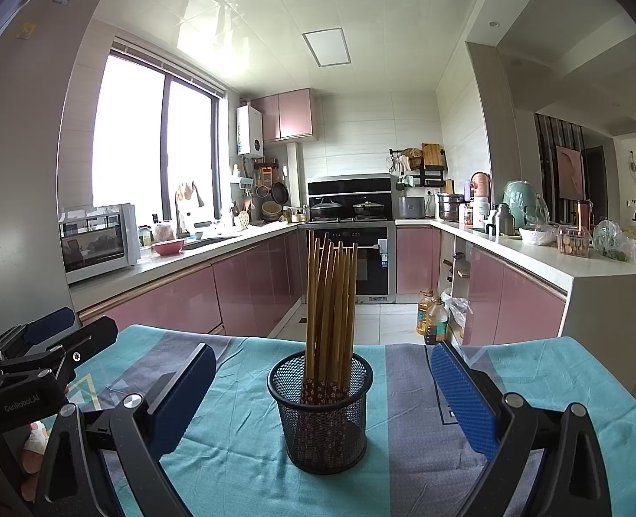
The picture puts the point at (310, 54) at a depth of 1.75 m.
The Euclidean distance from the point at (324, 439) to the point at (326, 414) measures 0.03 m.
The point at (442, 243) and the point at (299, 182) differ in depth, and the closer of them is the point at (442, 243).
The estimated depth of the point at (444, 231) from the camera is 1.87 m.
The actual distance between the point at (442, 243) and the point at (444, 231) is close to 0.13 m.
Between the point at (433, 256) and the point at (324, 439), the more distant from the lens is the point at (433, 256).
